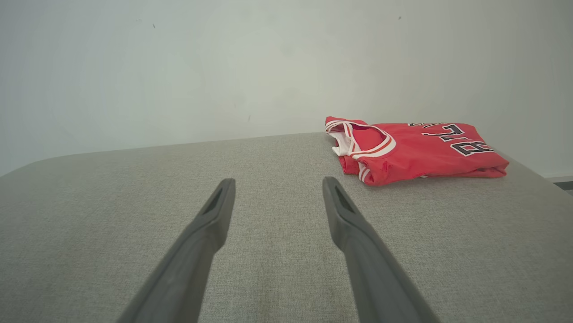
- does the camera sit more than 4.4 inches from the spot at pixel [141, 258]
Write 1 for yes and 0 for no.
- 1
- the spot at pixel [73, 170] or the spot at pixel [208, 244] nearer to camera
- the spot at pixel [208, 244]
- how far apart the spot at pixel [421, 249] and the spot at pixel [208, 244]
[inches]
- 7.7 inches
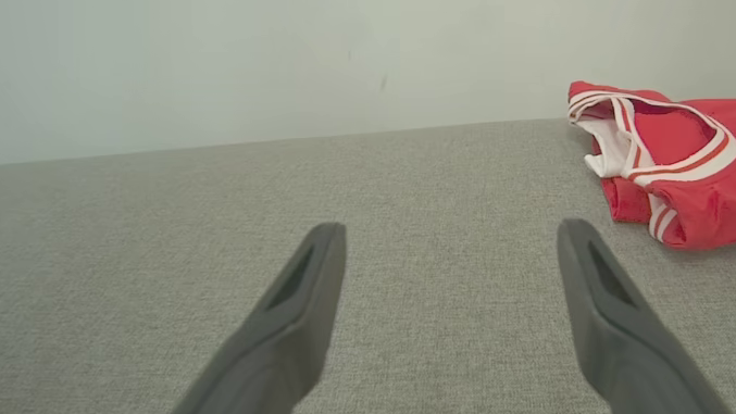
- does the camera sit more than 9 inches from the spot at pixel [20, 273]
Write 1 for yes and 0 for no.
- 1
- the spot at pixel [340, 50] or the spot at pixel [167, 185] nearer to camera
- the spot at pixel [167, 185]
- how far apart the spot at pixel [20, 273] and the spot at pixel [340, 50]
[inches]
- 15.1 inches
